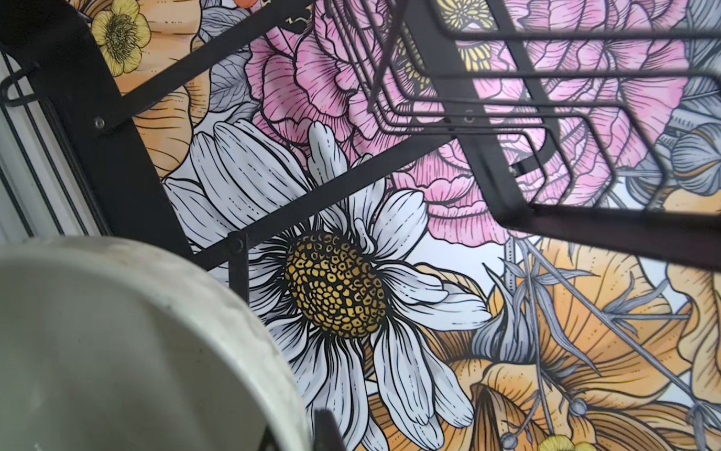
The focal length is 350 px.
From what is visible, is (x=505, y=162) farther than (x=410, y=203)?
No

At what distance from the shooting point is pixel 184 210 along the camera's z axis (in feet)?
1.006

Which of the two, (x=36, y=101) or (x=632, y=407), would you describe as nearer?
(x=36, y=101)

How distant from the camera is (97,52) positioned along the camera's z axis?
182 mm

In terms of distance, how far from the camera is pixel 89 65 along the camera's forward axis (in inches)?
7.16

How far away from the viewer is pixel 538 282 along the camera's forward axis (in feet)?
1.093

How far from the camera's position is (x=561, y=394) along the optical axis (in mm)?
344

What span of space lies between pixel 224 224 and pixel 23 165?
159 millimetres

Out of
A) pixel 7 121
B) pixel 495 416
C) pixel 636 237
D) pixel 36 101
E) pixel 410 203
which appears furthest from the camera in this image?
pixel 495 416

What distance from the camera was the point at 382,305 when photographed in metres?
0.326

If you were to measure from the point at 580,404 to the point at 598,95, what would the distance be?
0.806 feet

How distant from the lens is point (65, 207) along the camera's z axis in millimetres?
176

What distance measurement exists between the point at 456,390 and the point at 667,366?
175 millimetres

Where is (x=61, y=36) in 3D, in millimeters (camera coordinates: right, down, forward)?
(-173, -102, 177)

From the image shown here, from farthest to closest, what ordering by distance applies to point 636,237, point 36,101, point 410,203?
point 410,203, point 36,101, point 636,237

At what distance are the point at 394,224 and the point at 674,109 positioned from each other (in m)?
0.233

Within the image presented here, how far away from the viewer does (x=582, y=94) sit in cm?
32.1

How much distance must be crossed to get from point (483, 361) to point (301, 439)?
29.8cm

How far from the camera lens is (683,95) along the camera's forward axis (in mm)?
327

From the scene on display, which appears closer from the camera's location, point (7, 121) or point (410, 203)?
point (7, 121)

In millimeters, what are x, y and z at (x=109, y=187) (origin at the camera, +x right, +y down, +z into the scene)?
(-151, -21, 189)

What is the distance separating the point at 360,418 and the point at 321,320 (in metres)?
0.095

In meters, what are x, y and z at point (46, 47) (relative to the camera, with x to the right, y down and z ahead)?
(-0.182, -0.097, 0.176)
